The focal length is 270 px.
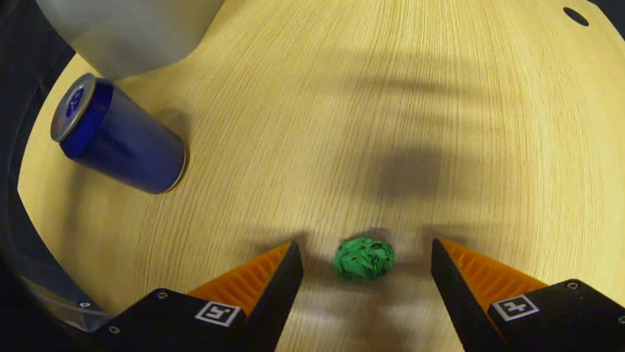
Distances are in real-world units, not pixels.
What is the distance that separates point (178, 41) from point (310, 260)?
0.829 ft

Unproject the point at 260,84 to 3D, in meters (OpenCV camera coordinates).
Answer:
(-0.044, -0.082, 0.199)

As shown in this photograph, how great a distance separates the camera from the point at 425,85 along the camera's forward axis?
172 mm

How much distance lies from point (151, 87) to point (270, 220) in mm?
205

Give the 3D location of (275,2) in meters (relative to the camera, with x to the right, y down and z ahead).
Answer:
(-0.051, -0.212, 0.234)

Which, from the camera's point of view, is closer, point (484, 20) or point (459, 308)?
point (459, 308)

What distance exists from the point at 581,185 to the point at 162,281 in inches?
13.25

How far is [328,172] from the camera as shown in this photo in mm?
169

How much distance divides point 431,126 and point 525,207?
0.309 feet

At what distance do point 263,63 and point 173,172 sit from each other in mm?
125

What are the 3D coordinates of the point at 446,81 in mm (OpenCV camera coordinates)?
(101, -80, 170)

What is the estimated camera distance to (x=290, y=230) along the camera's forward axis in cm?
16.3

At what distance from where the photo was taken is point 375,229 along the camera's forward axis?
0.15 metres

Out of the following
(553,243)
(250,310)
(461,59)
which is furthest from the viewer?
(461,59)

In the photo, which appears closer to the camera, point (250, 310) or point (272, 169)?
point (250, 310)

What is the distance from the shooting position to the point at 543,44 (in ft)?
0.53

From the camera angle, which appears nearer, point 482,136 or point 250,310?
point 250,310

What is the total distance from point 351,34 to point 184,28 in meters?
0.17

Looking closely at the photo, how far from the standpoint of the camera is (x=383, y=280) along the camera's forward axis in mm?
145

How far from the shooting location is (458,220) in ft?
0.47

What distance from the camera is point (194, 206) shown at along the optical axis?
18.1cm

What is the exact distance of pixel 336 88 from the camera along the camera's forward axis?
7.28 inches

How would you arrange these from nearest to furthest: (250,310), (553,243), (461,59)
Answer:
(250,310)
(553,243)
(461,59)
